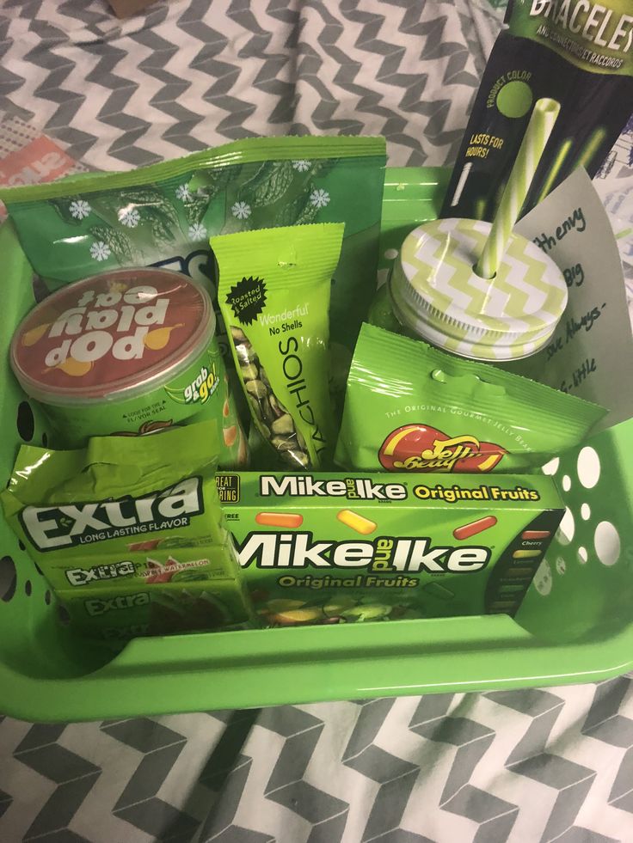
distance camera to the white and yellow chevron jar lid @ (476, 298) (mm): 330
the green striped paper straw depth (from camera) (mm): 311
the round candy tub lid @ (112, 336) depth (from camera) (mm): 317
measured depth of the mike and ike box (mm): 342
